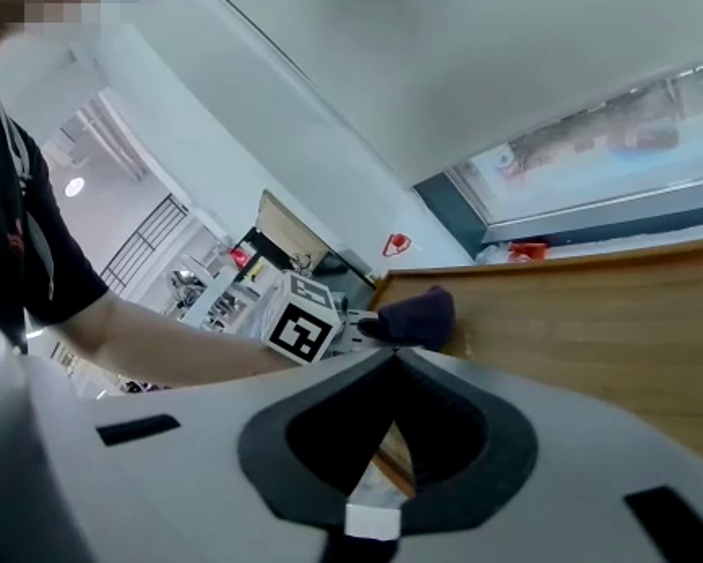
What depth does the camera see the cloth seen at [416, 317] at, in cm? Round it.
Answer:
31 centimeters
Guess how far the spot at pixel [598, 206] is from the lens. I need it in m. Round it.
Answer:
0.39 meters
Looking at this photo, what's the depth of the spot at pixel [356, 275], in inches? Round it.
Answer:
22 inches
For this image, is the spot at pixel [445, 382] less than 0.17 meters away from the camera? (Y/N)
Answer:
Y
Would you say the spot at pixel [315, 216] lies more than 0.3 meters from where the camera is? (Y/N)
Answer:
Y
